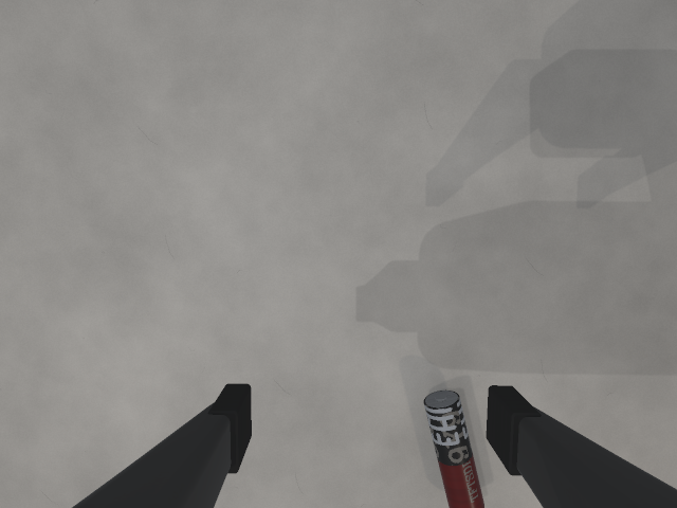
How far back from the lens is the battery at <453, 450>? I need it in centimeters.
24.0
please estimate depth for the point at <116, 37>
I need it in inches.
9.2
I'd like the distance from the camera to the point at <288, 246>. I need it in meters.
0.247
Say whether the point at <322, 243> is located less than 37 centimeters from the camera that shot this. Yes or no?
yes
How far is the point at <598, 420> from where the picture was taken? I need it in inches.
10.2
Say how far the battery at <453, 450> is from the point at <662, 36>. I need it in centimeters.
25.6
